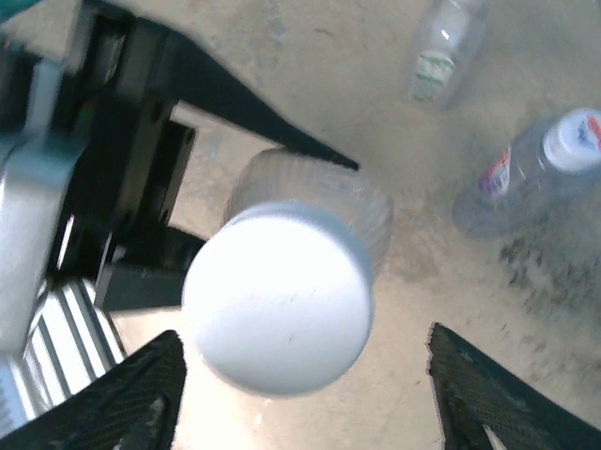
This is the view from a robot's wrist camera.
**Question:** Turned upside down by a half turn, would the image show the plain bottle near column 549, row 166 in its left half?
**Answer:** Yes

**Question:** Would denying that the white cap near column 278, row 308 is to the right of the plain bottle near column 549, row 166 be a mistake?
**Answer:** No

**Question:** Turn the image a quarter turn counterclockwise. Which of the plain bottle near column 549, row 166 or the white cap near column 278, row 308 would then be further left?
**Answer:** The plain bottle

